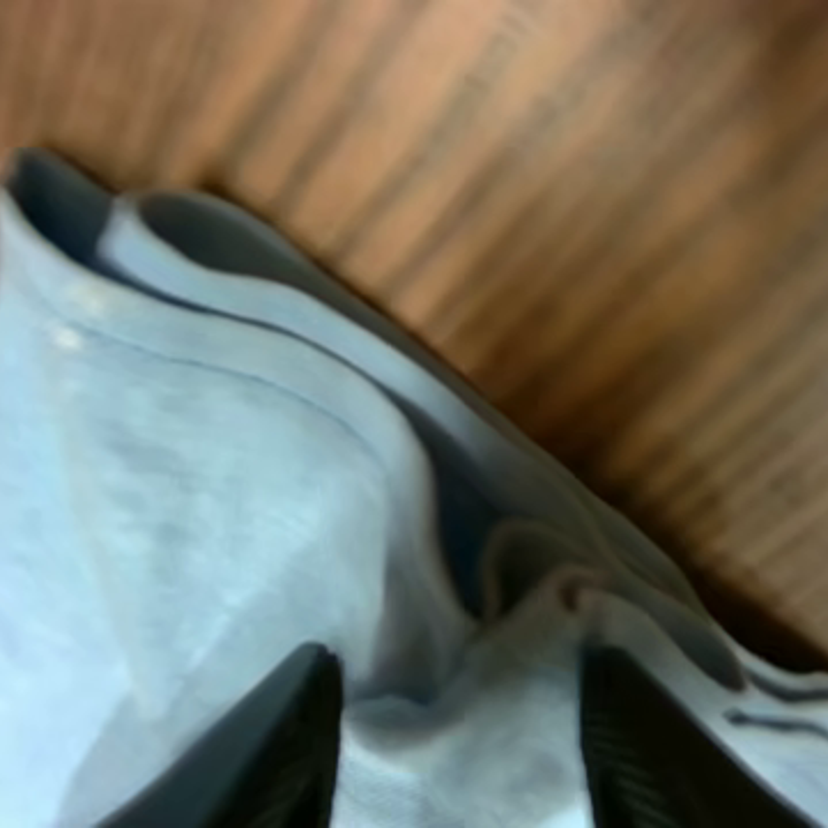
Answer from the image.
Question: What is the forward (approach-axis) distance from the jaw tips to the grey garment at x=238, y=486, in m? Digits only.
Answer: 0.027

Question: Compute the lateral displacement of the grey garment at x=238, y=486 from the center of the fingertips. In m, please. Digits only. Count right as positive.
Answer: -0.034

Question: In the camera on the hand, the grey garment at x=238, y=486 is how much up or down from the gripper center line, in m? Digits only. Use signs: + is up.
Answer: 0.013

